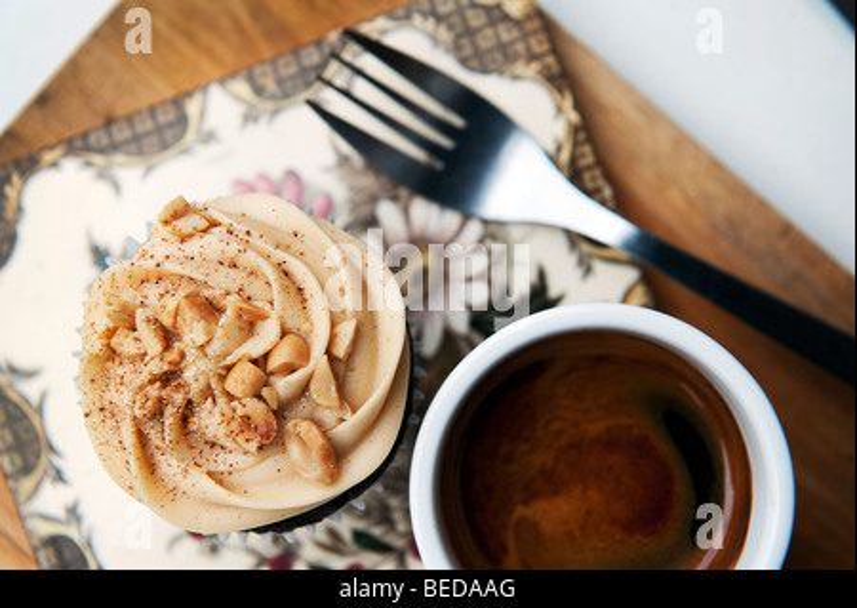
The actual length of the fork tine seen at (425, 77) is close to 3.6 centimetres.
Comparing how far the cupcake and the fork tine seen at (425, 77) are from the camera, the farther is the fork tine.
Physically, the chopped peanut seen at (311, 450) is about 1.4 centimetres in length.
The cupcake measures 6.5 centimetres across.
